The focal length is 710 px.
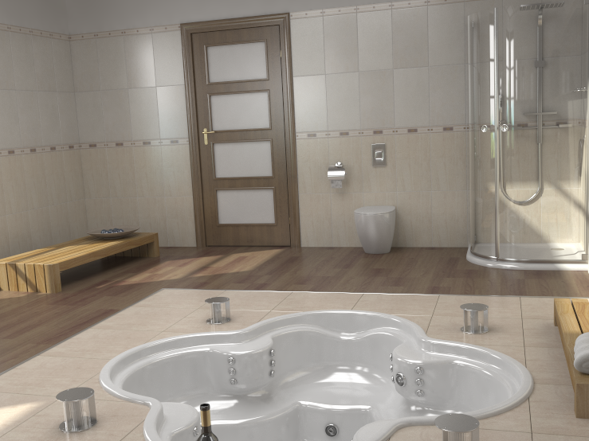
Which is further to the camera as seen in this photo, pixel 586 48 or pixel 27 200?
pixel 27 200

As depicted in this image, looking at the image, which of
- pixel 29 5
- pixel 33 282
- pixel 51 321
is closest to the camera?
pixel 51 321

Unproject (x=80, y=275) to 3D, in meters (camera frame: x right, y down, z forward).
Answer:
(-1.79, 0.46, 5.86)

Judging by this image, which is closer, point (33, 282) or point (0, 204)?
point (33, 282)

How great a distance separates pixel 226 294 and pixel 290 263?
3.51 ft

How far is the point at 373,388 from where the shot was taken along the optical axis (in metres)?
4.09

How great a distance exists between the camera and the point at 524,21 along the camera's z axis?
5.01 metres

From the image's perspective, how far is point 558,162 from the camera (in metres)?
5.09

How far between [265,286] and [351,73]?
225 cm

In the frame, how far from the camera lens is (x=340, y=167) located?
6.41m

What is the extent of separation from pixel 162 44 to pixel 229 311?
3.42 m

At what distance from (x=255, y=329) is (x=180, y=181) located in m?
3.15

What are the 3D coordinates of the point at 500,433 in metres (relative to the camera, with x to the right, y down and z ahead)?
(0.75, 0.78, 2.60)

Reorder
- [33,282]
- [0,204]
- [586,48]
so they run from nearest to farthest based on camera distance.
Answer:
[586,48] < [33,282] < [0,204]

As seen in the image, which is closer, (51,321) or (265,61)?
(51,321)

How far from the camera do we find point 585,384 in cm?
267

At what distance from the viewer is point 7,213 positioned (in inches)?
239

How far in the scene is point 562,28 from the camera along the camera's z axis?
4.95 metres

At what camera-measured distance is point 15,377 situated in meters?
3.44

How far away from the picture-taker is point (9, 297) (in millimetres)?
5176

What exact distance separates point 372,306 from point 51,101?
398cm

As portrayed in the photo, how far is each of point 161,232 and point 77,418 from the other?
431 centimetres

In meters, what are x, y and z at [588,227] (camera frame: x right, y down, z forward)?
(2.10, 0.05, 5.09)
